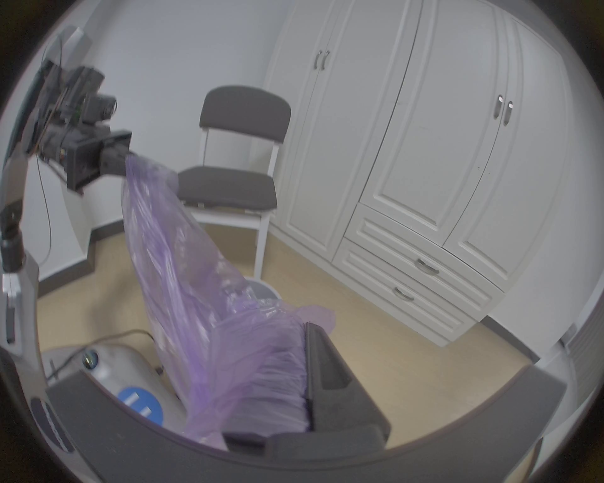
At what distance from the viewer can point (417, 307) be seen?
25.65 inches

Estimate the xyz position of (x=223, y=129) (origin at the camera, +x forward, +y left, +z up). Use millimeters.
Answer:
(574, 337, 487)

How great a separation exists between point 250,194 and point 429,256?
28.04 inches

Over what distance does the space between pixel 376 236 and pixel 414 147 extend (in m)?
0.398

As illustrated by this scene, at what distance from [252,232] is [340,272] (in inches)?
24.87

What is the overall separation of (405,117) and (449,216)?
409 millimetres

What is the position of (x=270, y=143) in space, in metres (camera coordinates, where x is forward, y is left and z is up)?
(0.867, 0.188, 0.582)

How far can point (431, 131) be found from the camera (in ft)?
1.383

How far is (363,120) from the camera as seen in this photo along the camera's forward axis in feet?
1.809

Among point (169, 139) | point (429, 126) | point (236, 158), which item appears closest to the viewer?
point (429, 126)

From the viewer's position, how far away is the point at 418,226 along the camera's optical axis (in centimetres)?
56.6

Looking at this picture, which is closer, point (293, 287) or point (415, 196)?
point (415, 196)

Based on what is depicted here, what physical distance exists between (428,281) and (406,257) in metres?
0.151

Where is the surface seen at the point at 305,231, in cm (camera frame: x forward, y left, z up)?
(92.9, -2.3, 6.2)

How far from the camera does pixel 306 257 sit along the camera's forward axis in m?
0.996

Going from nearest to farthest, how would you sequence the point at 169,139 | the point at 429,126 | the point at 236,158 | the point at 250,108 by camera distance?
the point at 429,126 → the point at 250,108 → the point at 169,139 → the point at 236,158

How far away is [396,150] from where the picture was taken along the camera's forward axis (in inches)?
20.62

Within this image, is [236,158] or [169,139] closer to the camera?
[169,139]

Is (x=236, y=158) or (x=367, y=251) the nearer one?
(x=367, y=251)

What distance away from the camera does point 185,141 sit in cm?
78.2

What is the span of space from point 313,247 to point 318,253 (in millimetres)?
43

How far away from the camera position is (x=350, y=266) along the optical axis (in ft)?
2.692

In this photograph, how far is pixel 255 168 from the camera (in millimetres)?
996
